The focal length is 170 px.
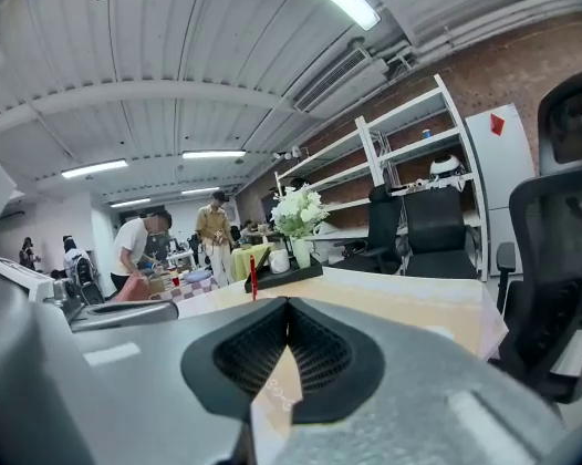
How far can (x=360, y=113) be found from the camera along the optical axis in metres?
2.097

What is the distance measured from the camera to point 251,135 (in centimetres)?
300.7

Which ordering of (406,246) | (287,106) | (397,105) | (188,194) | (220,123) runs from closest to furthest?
1. (406,246)
2. (397,105)
3. (287,106)
4. (220,123)
5. (188,194)

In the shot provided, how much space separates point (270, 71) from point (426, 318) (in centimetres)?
255.5

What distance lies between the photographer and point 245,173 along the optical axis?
5.106 meters

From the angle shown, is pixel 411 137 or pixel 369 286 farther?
pixel 411 137

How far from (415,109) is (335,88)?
1.071 metres

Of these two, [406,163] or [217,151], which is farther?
[217,151]

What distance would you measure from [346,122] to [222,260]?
2.889 m

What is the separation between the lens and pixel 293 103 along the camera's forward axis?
217.8 cm

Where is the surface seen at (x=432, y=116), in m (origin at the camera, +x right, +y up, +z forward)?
(1.726, 1.358, 1.378)

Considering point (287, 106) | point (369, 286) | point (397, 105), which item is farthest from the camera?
point (287, 106)

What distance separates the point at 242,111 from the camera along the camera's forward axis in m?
2.216

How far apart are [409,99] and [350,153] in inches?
46.53

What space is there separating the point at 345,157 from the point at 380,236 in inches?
64.32

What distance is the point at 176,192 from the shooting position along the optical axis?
432.2cm

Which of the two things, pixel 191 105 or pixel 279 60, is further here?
pixel 191 105

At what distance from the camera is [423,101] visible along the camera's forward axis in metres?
1.082

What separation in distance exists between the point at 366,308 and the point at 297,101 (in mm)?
2858

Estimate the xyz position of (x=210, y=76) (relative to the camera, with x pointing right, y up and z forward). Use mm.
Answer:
(-961, 1811, 1376)

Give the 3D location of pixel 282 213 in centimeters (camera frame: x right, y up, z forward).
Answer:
(-3.0, 6.9, 59.7)

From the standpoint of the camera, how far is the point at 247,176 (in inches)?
200.12

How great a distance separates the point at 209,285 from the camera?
4.455 feet
